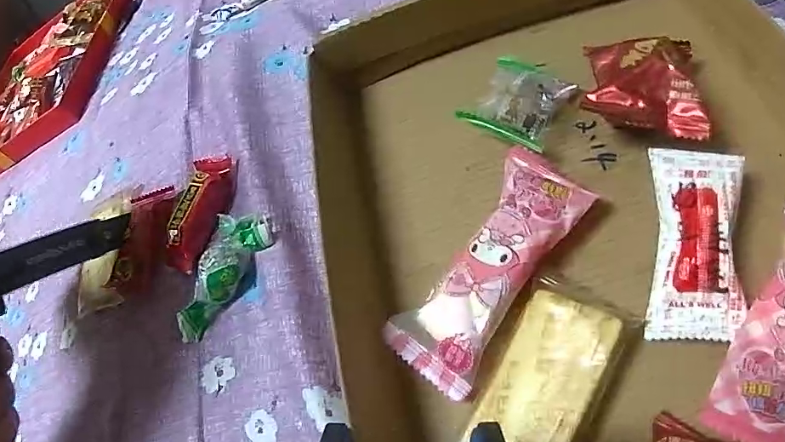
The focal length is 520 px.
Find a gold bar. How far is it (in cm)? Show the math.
Location: (552, 384)
Opposite edges: (486, 384), (577, 434)
Size in pixels = sqrt((577 - 486)^2 + (434 - 384)^2) = 104 px
Actual size ≈ 3.5 cm
Distance = focal length * actual size / size in pixels = 520 * 3.5 / 104 = 17.5 cm
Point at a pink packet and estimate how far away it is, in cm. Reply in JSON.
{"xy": [502, 256], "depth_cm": 18.3}
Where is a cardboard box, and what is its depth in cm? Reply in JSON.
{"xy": [336, 205], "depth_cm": 21.2}
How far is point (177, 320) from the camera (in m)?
0.258
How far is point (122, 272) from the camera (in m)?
0.265
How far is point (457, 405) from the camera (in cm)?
18.8
